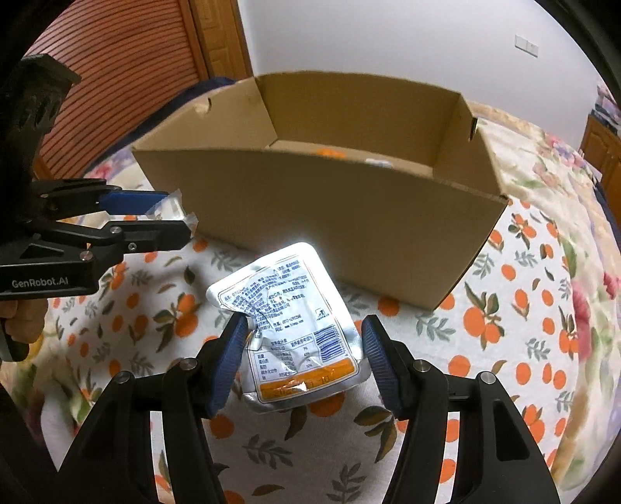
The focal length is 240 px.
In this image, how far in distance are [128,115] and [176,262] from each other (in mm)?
676

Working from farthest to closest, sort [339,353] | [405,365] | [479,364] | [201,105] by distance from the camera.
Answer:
[201,105]
[479,364]
[339,353]
[405,365]

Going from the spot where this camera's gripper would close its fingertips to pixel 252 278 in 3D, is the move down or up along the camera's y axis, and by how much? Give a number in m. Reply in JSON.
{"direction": "up", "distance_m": 0.025}

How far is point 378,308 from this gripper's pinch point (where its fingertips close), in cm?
8.5

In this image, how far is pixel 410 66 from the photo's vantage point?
3.414 feet

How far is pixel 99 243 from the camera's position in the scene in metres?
0.085

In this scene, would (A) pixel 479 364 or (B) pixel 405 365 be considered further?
(A) pixel 479 364

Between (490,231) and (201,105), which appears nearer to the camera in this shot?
(490,231)

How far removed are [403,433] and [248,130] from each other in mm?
403

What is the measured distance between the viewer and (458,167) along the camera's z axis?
0.560 feet

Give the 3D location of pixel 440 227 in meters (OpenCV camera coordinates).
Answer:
(0.070, -0.015, 0.109)

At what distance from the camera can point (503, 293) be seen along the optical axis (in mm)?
174

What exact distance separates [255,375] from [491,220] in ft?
0.458

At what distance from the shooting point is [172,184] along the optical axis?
0.640 ft

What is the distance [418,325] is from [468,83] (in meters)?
1.652

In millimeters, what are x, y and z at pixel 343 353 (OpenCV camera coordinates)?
(20, 49, 113)

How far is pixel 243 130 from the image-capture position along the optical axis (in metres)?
0.311

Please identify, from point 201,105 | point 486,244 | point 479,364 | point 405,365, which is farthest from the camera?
point 201,105

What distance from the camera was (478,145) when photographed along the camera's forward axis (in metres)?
0.124

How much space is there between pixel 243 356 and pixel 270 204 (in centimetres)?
9.7

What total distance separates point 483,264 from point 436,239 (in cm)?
14.0

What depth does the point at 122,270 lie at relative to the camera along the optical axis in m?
0.248

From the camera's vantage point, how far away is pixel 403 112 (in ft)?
0.835

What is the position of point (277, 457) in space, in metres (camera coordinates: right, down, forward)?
(-0.019, 0.143, 0.125)

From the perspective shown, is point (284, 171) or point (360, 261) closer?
point (284, 171)

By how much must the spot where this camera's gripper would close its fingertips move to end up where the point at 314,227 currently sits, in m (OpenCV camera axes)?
(0.006, -0.056, 0.027)

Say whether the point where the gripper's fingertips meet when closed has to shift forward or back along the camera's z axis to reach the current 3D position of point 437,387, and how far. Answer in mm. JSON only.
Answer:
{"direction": "back", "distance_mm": 70}
